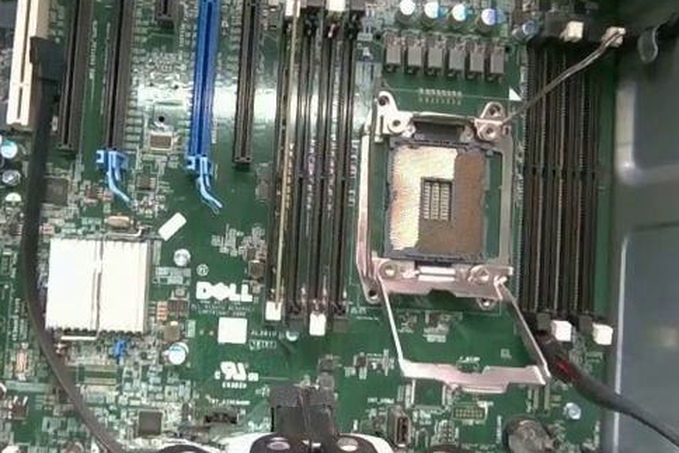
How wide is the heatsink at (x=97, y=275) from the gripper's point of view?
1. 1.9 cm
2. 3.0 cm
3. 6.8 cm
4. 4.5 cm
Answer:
4.
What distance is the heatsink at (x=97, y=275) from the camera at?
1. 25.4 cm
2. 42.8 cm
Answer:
1.
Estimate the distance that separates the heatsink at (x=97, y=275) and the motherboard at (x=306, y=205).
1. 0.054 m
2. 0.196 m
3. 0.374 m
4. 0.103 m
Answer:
4.
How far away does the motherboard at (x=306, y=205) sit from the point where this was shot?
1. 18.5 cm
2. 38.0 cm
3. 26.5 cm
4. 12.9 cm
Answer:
3.
